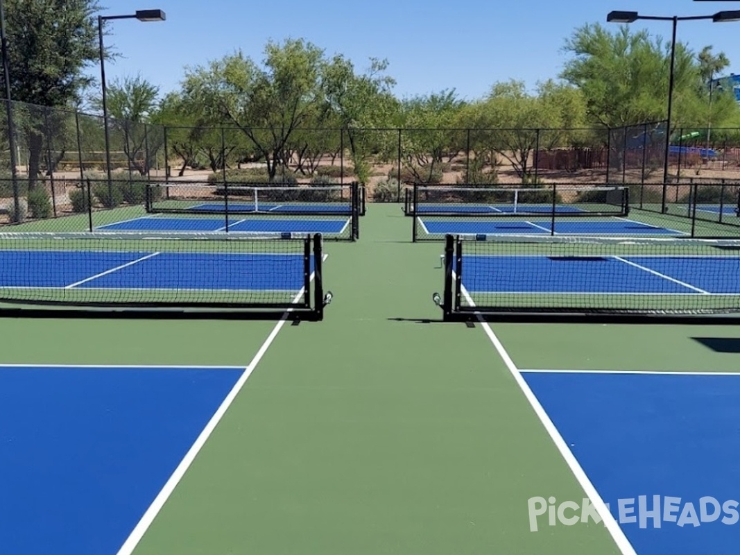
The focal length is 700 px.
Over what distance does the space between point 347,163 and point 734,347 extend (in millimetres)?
46443

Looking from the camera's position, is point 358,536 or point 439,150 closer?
point 358,536

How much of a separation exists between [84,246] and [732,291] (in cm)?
1326

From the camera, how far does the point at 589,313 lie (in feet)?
29.4

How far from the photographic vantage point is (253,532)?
3.98 m

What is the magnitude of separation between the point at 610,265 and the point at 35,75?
24.1m

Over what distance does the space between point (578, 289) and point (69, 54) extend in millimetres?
24747

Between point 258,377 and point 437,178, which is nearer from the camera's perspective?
point 258,377

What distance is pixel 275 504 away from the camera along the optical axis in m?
4.30

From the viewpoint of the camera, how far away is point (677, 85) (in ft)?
154

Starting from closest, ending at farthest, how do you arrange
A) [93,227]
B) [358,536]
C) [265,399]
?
[358,536], [265,399], [93,227]

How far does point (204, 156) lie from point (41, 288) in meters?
42.9

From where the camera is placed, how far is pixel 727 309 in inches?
356

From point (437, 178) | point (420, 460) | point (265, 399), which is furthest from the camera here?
point (437, 178)

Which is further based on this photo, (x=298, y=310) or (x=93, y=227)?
(x=93, y=227)

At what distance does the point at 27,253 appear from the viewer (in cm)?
1463

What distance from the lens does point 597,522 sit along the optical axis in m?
4.11

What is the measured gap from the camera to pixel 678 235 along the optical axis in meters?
18.5

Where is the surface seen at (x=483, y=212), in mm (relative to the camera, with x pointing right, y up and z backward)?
(4081, 2344, -25483)

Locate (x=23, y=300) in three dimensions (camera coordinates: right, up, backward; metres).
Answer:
(-4.66, -0.30, -9.39)

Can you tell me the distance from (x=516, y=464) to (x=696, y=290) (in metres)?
7.46

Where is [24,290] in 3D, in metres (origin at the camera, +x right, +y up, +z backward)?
(-5.26, -0.19, -10.65)

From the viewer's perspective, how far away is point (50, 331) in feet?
27.3
